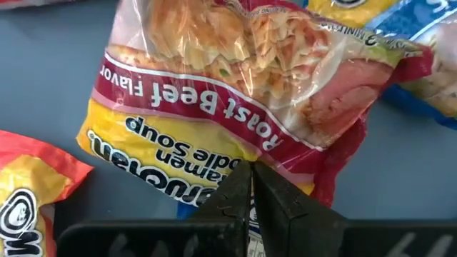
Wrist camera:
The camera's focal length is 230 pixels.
Side offset from my fingertips to the Roast Beef packet at pixel [235, 107] (m)?
left: 0.008
How much up-down offset separates the Roast Beef packet at pixel [235, 107] from the TCP's approach line in the tool frame (m)?
up: 0.034
Find the distance between the Roast Beef packet at pixel [235, 107] and the camera. Report lengths in m. Leave out the unit.
0.088
